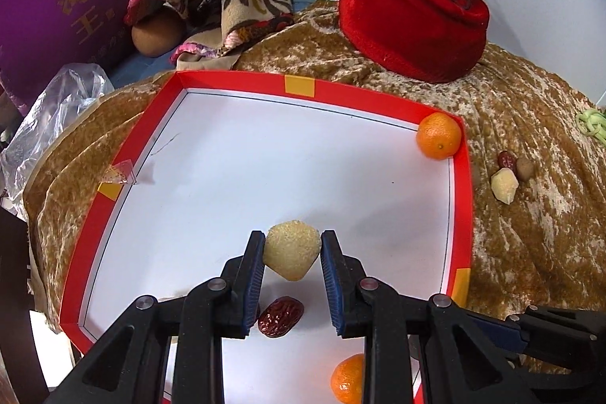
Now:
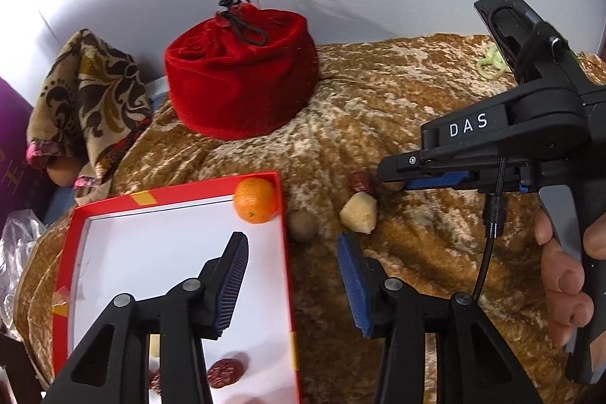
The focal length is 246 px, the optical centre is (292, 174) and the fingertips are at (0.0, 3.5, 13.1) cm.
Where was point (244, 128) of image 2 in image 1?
[422, 67]
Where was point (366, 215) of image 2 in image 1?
[511, 188]
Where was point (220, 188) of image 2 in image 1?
[399, 110]
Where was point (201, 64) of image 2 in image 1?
out of view
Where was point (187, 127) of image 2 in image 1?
[349, 39]
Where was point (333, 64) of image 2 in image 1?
[485, 54]
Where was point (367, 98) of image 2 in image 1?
[511, 97]
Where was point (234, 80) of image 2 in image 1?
[438, 23]
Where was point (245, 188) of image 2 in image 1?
[444, 120]
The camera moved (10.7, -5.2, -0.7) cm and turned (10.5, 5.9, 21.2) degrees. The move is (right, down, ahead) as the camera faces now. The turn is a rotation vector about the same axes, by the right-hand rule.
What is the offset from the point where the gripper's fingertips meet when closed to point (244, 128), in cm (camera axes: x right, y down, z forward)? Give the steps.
Match in image 1: (422, 67)
Lens distortion: too large to triangulate
Depth by eye: about 22.4 cm
Right of the camera: about -4.5 cm
Down from the camera: about -4.3 cm
Offset = (right, down, depth) - fingertips = (-4.5, -4.3, 22.4) - (0.0, 3.5, 13.1) = (-4.5, -7.8, 9.3) cm
If I closed now, would that point be between the fingertips? no
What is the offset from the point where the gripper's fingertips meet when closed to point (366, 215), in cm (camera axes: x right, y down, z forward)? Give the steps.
Match in image 1: (511, 188)
Lens distortion: too large to triangulate
Depth by eye: about 16.3 cm
Right of the camera: about 5.1 cm
Down from the camera: about 2.9 cm
Offset = (right, down, depth) - fingertips = (5.1, 2.9, 16.3) - (0.0, 3.5, 13.1) = (5.1, -0.6, 3.2) cm
If I closed now, would that point be between the fingertips? no
